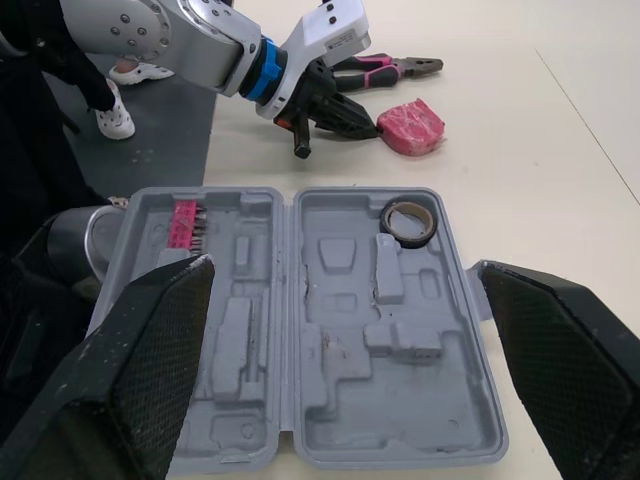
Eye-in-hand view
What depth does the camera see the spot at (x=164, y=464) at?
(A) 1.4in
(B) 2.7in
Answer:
B
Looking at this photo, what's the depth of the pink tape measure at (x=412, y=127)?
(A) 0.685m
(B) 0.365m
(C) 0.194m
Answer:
B
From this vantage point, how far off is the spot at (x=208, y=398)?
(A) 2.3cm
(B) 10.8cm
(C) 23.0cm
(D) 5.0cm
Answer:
C
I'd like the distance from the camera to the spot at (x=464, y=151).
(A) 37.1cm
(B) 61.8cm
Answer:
A
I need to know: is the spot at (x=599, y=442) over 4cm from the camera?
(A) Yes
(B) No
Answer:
A
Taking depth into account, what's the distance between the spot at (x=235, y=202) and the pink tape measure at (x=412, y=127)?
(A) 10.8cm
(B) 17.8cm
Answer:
B
